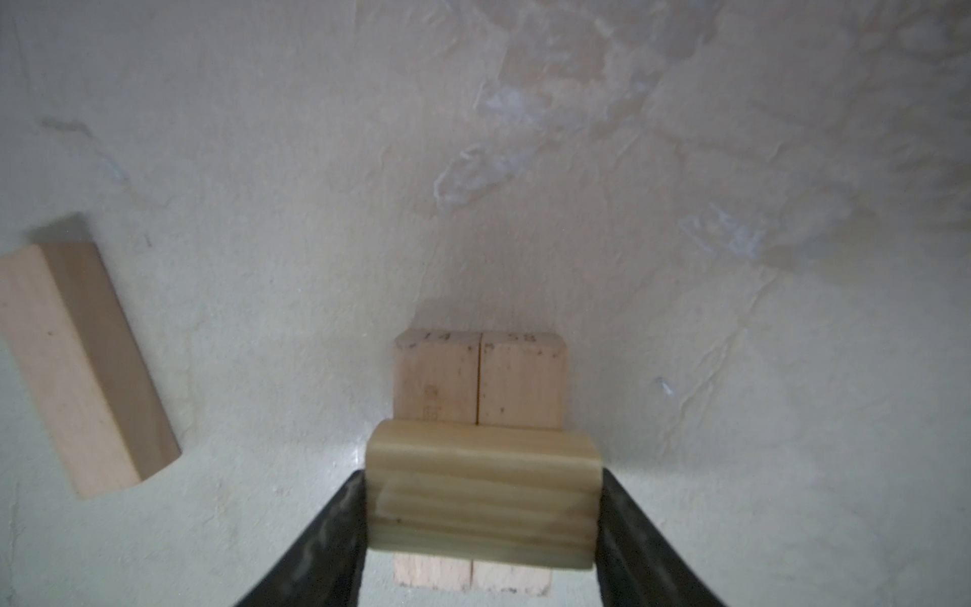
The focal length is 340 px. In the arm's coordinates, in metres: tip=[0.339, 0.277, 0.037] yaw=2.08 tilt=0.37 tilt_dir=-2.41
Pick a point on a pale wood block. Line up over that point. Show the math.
Pale wood block: pixel (483, 505)
Where the gripper would land: (476, 494)
Gap right in the image ~ 0.002 m
Gap up in the image ~ 0.002 m
Image right, in the arm's axes = (cos(yaw), sin(yaw)) = (cos(2.08), sin(2.08)) = (-0.487, 0.873)
Image up, in the arm's axes = (-sin(yaw), cos(yaw)) = (-0.873, -0.487)
Move = gap right * image right + gap up * image up = 0.002 * (-0.487, 0.873) + 0.002 * (-0.873, -0.487) = (-0.003, 0.001) m
Target = tip + move = (0.339, 0.277) + (-0.003, 0.001) = (0.336, 0.278) m
Length of the move = sqrt((-0.003)**2 + 0.001**2) = 0.003 m
Lined up already (within 0.02 m)? 0.003 < 0.02, so yes
